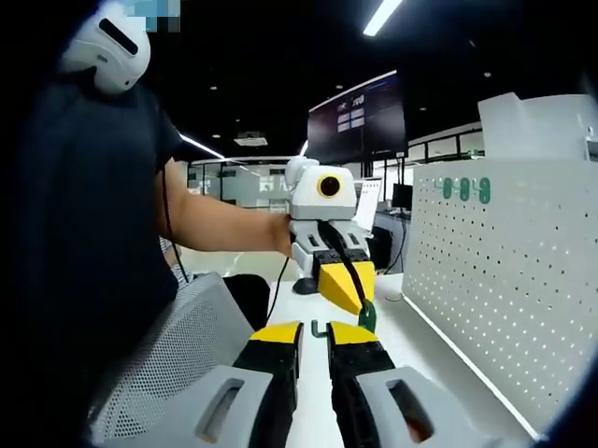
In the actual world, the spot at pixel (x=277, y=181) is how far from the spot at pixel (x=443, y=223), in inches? Around 208.3 inches.
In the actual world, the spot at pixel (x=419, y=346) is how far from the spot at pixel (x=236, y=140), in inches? Around 219.1 inches.
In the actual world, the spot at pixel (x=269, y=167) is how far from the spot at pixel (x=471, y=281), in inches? Around 216.7 inches.
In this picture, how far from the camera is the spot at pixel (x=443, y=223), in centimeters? Roughly 35.5 centimeters.
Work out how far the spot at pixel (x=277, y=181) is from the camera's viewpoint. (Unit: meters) The camera is 5.331 meters from the spot at pixel (x=277, y=181).
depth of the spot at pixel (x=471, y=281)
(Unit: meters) I'd estimate 0.265 meters.
